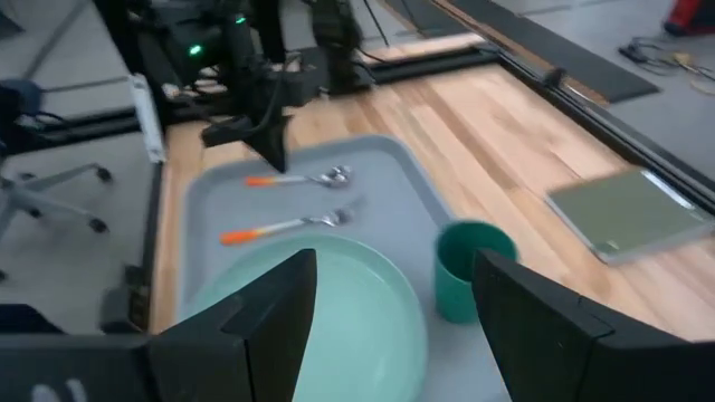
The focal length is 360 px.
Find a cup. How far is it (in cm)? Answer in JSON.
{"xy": [467, 236], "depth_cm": 37.6}
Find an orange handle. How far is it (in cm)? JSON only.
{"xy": [231, 238], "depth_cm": 50.4}
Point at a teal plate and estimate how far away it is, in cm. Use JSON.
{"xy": [363, 366], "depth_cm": 37.3}
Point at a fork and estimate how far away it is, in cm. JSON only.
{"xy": [341, 216], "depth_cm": 52.8}
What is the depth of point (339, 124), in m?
0.703
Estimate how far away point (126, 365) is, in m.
0.033
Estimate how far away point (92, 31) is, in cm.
355.3
